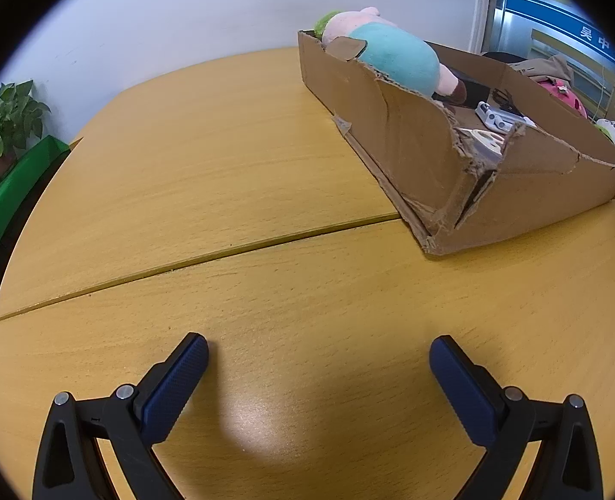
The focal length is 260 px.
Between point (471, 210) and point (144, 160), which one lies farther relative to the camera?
point (144, 160)

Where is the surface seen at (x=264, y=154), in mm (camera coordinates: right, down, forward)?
(-35, -78, 202)

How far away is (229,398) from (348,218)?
11.5 cm

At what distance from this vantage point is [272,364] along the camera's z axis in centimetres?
10.4

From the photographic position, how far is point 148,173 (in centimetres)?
20.0

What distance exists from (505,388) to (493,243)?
0.103 m

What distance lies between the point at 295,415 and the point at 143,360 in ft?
0.257

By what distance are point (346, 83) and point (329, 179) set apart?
80 mm

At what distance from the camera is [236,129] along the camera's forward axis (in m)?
0.237

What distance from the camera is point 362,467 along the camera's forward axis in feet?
0.246

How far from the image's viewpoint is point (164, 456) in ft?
0.247

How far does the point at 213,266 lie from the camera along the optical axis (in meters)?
0.137

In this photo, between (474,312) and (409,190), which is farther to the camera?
(409,190)

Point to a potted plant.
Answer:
(5, 129)

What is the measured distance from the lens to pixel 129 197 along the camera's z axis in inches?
7.08

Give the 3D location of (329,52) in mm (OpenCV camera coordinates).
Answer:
(17, -171, 180)

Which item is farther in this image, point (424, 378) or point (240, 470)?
point (424, 378)

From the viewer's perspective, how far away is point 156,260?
0.139 metres
